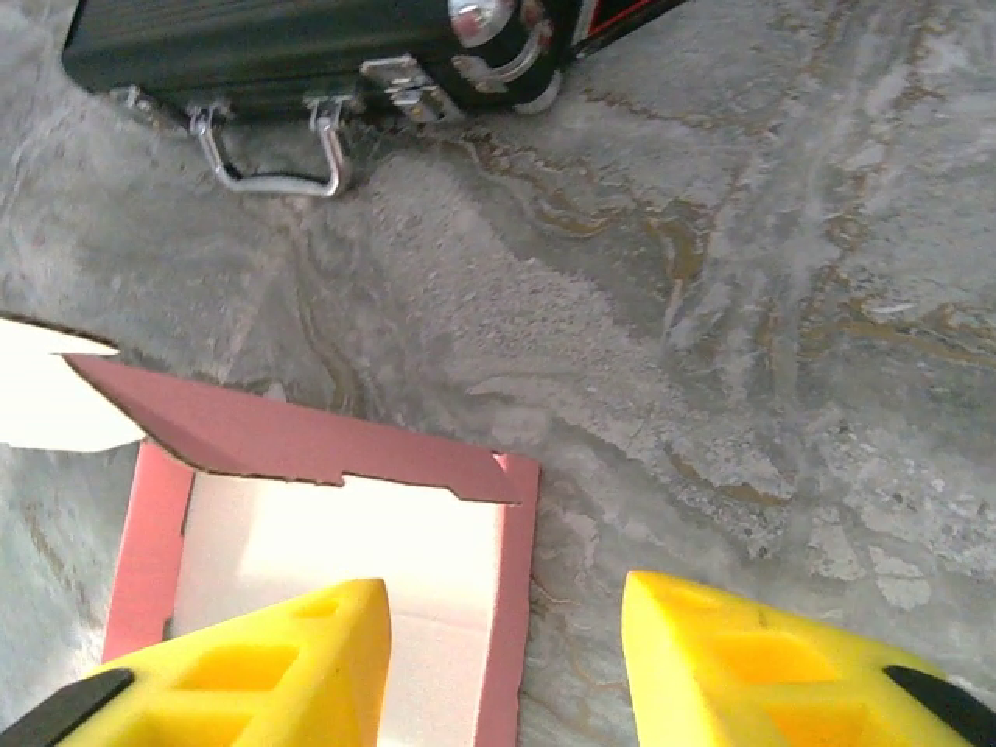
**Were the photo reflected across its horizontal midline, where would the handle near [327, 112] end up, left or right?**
Left

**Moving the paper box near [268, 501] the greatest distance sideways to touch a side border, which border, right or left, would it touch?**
Right

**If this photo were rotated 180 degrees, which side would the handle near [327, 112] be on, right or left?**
Right

